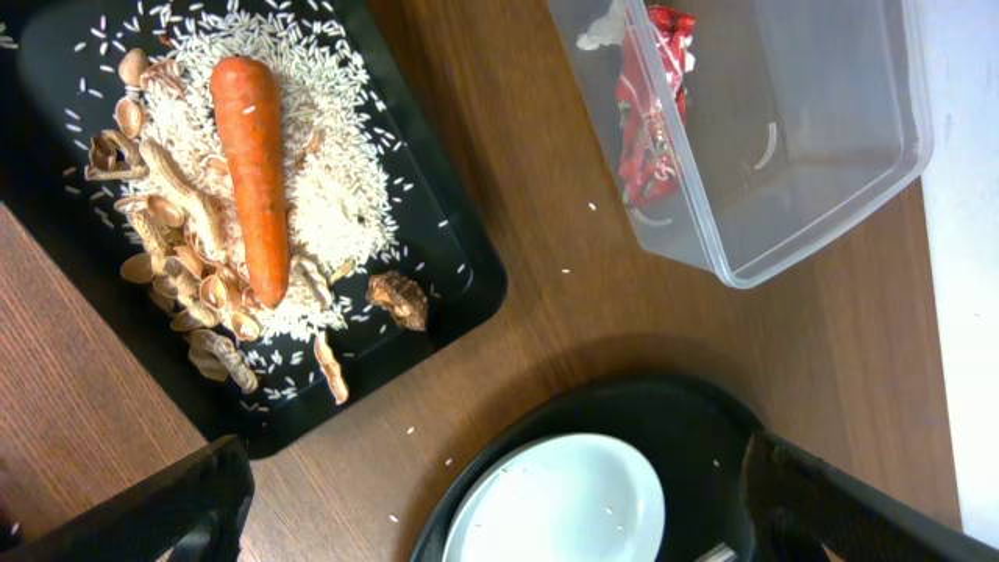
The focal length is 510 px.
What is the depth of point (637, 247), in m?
0.381
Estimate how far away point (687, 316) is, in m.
0.410
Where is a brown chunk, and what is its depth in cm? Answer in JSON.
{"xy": [397, 294], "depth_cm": 30.7}
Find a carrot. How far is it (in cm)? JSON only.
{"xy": [244, 85], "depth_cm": 24.9}
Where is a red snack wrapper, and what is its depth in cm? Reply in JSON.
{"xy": [647, 170], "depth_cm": 31.5}
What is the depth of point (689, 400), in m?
0.419
